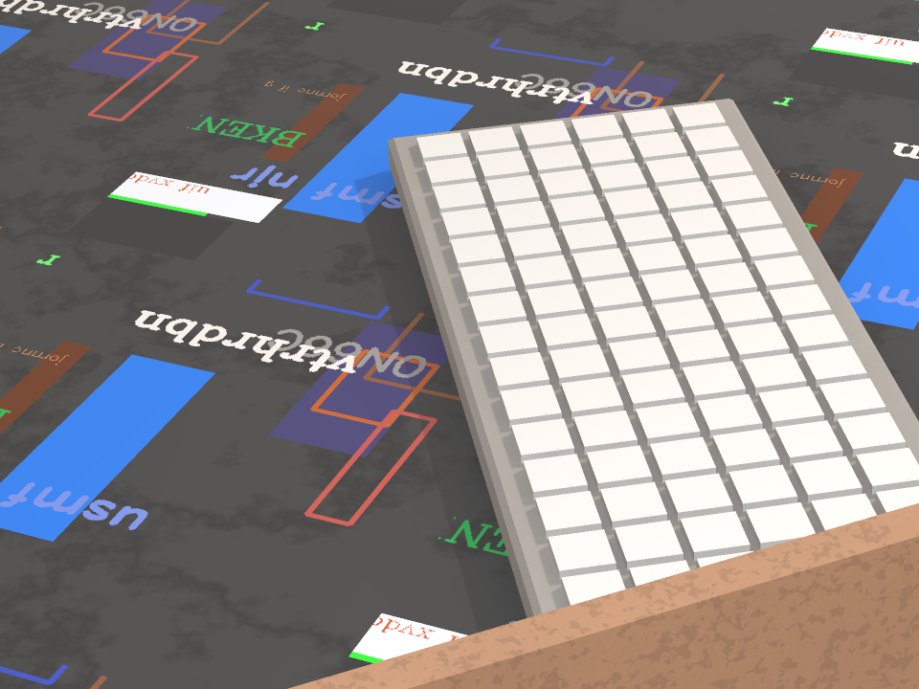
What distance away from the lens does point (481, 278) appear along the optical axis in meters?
0.827

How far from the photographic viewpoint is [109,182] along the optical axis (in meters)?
0.931

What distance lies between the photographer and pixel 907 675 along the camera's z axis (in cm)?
46.4

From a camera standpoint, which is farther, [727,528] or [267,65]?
[267,65]

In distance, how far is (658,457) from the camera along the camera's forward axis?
0.737m

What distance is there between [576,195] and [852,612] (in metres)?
0.437

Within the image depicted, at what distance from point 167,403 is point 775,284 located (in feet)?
0.655

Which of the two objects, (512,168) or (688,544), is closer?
(688,544)

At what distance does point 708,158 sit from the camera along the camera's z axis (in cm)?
89.0

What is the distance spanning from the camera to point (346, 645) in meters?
0.697

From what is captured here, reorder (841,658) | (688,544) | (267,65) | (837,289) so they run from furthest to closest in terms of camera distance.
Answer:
(267,65) > (837,289) > (688,544) > (841,658)

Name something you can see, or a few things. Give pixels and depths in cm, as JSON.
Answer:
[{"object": "keyboard", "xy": [647, 346], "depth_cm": 78.8}]

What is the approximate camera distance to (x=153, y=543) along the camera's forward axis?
74.1 cm

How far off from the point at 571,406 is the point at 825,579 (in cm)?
32.0

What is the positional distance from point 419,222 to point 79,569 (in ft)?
0.649

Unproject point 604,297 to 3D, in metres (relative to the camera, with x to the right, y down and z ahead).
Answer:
(0.047, -0.015, 0.814)

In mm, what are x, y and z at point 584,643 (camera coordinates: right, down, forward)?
(21, 51, 429)

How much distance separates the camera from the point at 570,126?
0.922 m
